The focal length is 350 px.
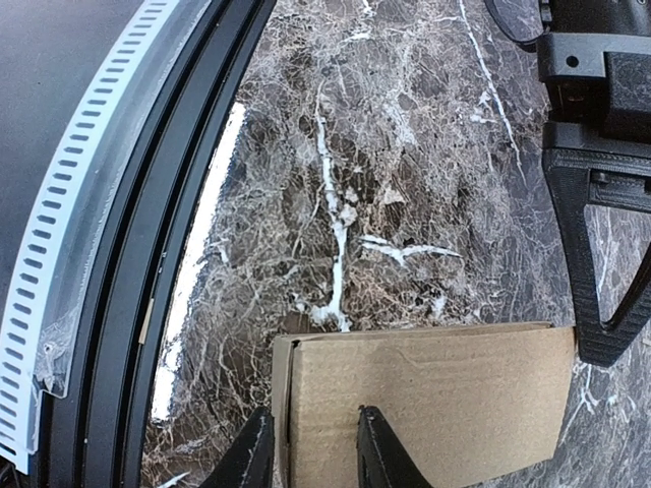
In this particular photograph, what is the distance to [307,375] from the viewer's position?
90 mm

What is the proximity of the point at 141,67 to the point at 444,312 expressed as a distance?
0.293 meters

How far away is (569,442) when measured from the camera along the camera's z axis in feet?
0.674

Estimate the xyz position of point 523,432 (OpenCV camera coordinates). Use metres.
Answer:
(0.076, 0.069, 0.100)

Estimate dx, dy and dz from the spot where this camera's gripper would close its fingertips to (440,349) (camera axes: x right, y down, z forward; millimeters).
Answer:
(37, -20, 4)

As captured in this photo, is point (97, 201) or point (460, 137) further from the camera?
point (460, 137)

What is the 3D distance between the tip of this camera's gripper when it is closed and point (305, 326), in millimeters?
112

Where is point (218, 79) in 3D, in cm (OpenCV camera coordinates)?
(-7.5, -12.6, 23.9)

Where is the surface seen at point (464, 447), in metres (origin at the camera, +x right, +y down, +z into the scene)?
(0.050, 0.068, 0.096)

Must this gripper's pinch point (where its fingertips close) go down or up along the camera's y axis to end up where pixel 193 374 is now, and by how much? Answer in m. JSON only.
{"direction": "down", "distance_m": 0.026}

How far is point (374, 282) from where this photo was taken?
0.217 m

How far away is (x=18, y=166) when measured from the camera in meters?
0.200

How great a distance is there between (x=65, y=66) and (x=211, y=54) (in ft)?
0.451

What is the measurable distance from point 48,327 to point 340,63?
29.2 centimetres

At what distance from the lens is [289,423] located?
0.300 ft

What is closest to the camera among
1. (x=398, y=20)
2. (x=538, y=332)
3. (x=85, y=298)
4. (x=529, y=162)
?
(x=538, y=332)

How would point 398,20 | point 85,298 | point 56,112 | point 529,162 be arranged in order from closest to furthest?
point 85,298, point 56,112, point 529,162, point 398,20

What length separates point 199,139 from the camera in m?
0.226

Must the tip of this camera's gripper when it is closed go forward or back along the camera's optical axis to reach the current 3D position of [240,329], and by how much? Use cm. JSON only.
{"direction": "forward", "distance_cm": 10.7}

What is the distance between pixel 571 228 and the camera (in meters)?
0.091

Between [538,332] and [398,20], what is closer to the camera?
[538,332]

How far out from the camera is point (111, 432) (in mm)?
173

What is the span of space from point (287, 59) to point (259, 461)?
26.8 centimetres

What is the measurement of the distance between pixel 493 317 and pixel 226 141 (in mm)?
224

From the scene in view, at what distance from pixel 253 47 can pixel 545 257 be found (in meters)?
0.292

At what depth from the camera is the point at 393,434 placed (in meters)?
0.075

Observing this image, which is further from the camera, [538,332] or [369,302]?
[369,302]
